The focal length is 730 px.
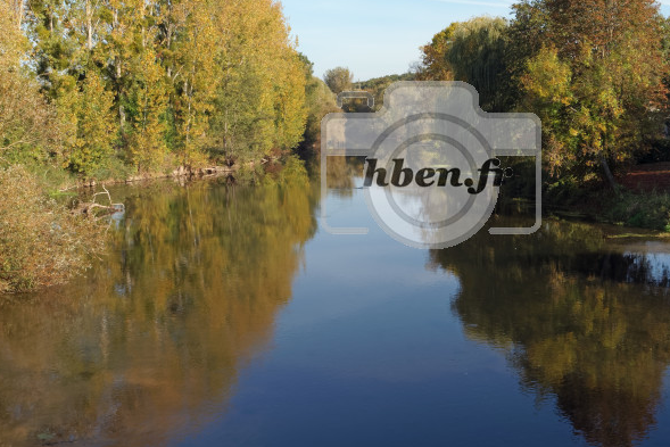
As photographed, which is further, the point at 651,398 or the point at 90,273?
the point at 90,273

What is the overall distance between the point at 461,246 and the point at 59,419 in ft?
61.1

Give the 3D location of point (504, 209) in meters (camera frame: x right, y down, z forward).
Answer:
(9.06, -0.72, 38.07)

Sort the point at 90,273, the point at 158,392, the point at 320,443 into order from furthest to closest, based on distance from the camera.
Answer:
1. the point at 90,273
2. the point at 158,392
3. the point at 320,443

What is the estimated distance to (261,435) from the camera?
1234cm

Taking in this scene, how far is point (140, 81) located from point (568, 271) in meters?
34.5

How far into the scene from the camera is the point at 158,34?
5222cm

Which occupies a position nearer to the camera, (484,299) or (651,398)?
(651,398)

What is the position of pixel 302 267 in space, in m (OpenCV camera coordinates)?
(-1.06, 1.50, 25.81)

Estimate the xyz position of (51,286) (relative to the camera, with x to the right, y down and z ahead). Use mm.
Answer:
(-8436, 1817, 23614)

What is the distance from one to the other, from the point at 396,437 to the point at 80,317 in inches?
434

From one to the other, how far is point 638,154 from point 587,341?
26.7 m

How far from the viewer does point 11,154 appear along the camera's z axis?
92.2ft

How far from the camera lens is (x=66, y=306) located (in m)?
21.2

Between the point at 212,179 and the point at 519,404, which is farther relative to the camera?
the point at 212,179

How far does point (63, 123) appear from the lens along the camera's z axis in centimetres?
3378

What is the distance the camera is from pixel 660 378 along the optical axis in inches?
548

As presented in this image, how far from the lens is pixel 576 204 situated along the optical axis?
37933 millimetres

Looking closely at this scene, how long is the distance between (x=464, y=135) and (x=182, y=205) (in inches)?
964

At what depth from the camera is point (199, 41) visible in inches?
2099

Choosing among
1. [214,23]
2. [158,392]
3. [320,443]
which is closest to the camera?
[320,443]

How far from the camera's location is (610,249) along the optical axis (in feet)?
87.0

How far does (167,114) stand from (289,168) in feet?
55.4
